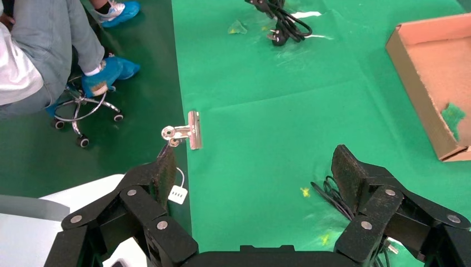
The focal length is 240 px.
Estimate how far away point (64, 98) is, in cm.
125.9
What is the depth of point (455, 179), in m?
0.340
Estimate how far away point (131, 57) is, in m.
1.480
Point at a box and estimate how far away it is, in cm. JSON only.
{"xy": [429, 43], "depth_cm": 43.8}
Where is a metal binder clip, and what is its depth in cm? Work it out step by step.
Location: (174, 133)
Opposite edges: (161, 133), (200, 129)
Size in the image = √((200 − 161)² + (133 − 129)²) = 39 px
Physical size ≈ 6.9 cm
Depth = focal length × physical size ÷ size in the image = 240 × 6.9 ÷ 39 = 42.5 cm
